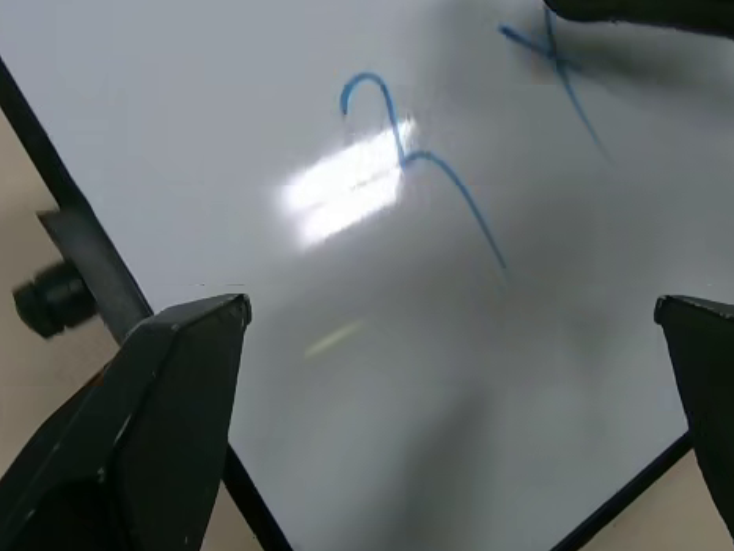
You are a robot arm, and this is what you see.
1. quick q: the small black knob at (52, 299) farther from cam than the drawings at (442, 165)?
No.
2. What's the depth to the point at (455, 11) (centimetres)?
Approximately 16.4 centimetres.
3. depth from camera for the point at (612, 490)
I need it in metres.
It's about 0.155 metres away.
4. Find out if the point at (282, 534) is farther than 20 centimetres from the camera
No.
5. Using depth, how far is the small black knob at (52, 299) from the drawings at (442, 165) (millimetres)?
Roughly 94 millimetres.
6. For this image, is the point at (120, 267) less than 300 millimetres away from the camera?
Yes.
